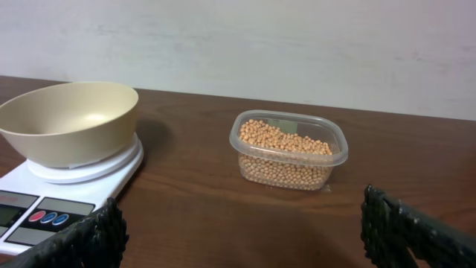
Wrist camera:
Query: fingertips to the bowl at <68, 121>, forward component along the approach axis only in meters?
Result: 0.279
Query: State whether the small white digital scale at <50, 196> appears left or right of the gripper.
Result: left
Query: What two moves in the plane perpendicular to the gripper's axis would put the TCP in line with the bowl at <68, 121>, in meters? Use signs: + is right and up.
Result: (-0.267, -0.071)
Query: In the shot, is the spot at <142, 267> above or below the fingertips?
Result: below
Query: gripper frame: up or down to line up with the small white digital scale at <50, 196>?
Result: down
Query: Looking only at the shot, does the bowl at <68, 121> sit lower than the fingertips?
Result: no
